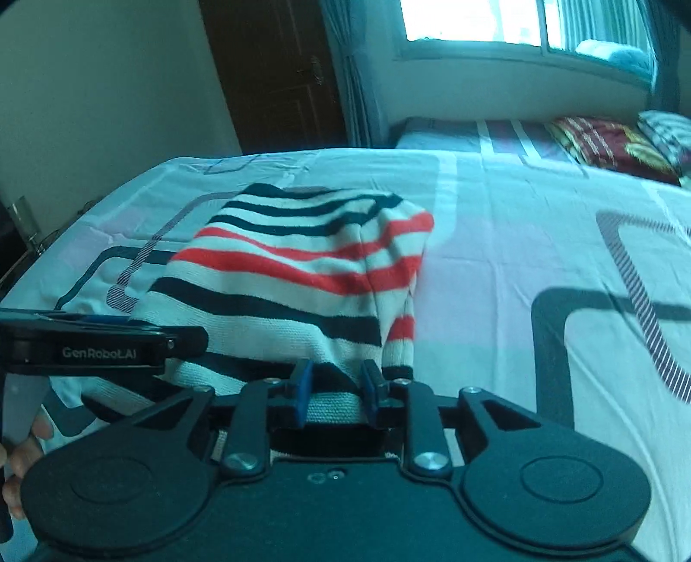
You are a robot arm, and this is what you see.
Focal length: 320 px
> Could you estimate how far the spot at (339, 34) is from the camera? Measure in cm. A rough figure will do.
That's 130 centimetres.
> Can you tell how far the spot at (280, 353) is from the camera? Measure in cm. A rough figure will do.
It's about 15 centimetres away.
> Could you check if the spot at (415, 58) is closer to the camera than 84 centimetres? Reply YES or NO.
NO
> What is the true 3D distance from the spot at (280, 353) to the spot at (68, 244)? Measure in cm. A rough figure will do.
~58 centimetres
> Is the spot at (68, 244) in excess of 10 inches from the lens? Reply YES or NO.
YES
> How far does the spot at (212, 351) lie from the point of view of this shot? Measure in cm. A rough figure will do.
Roughly 16 centimetres.
